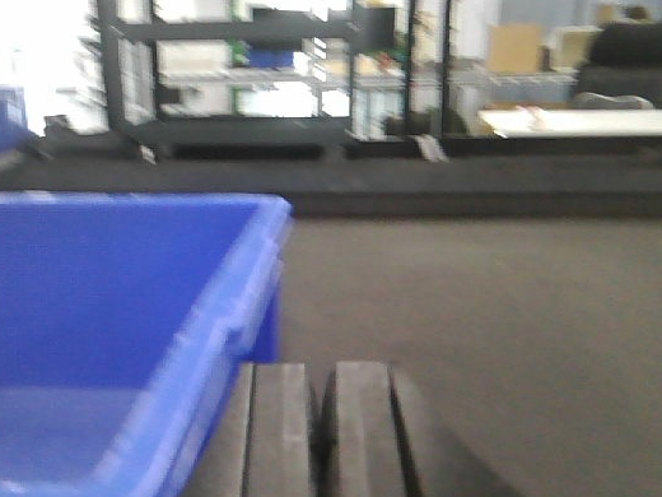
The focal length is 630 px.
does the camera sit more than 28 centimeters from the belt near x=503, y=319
Yep

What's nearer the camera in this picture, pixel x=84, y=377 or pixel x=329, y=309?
Pixel x=84, y=377

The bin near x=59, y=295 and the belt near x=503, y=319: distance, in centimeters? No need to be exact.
44 centimeters

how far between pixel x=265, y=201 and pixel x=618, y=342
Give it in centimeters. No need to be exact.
38 centimeters

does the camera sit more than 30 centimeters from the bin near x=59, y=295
Yep

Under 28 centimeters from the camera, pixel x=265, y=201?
Nope

